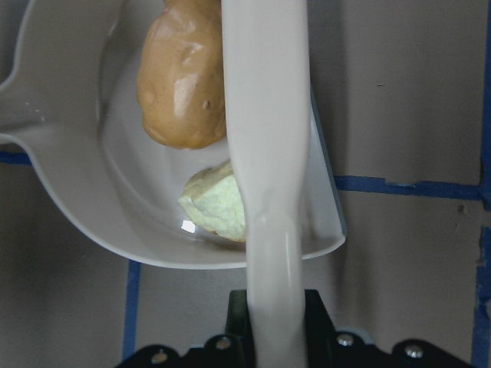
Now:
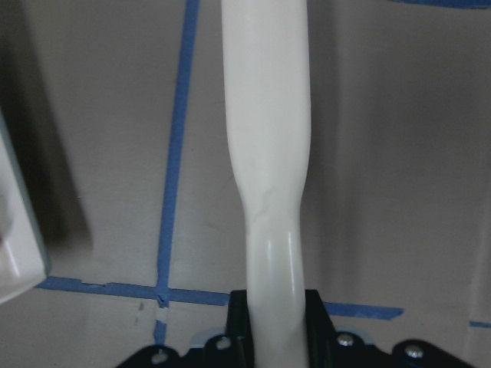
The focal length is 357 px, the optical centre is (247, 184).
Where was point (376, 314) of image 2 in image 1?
out of view
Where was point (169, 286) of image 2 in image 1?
out of view
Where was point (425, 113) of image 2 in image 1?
out of view
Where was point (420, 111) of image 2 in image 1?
out of view
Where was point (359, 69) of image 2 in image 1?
out of view
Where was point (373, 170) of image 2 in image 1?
out of view
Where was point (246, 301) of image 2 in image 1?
on the gripper
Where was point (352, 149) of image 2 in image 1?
out of view
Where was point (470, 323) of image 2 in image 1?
out of view
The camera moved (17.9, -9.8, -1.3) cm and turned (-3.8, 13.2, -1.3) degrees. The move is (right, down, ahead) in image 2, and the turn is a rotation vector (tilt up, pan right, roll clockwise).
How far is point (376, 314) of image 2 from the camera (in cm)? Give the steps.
In image 1: out of view, so can't triangulate
Estimated depth ≈ 27.2 cm
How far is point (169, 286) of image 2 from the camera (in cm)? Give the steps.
In image 1: out of view, so can't triangulate
Estimated depth ≈ 27.2 cm
